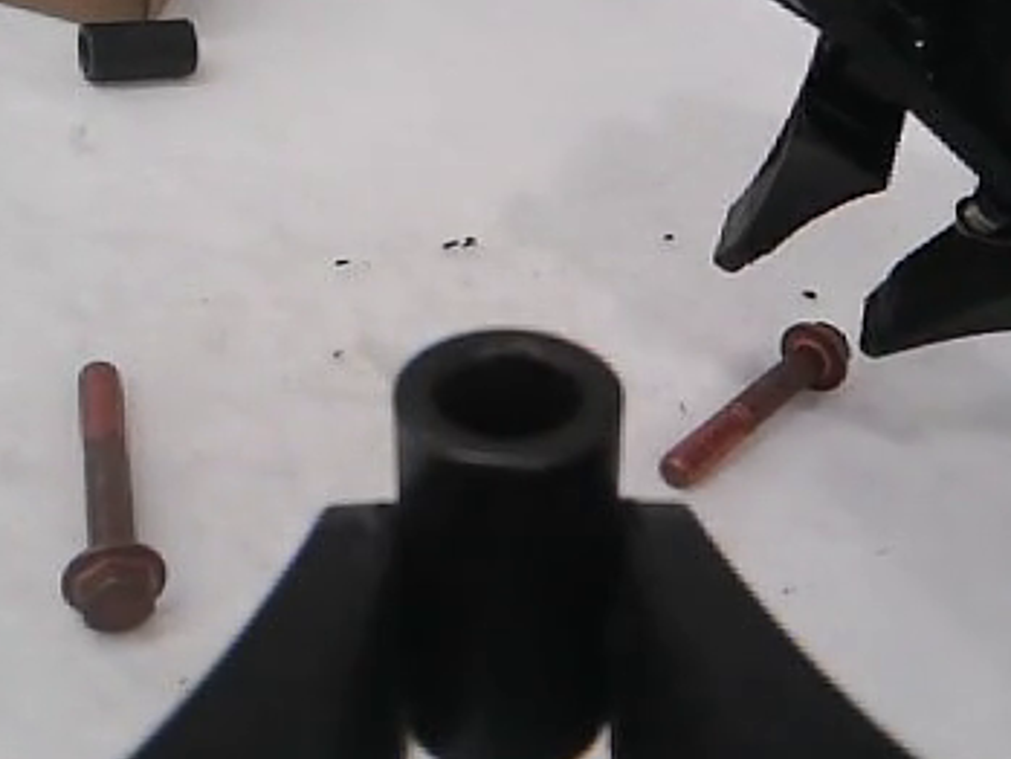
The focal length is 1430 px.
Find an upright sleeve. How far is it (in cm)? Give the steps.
Location: (511, 456)
Edges: (392, 556), (621, 556)
Size in pixels = 621 - 392 = 229 px
Actual size ≈ 1.7 cm
Distance = focal length × actual size / size in pixels = 1430 × 1.7 / 229 = 10.6 cm
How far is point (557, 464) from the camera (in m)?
0.102
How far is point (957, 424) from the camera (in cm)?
38.0
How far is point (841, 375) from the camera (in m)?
0.377
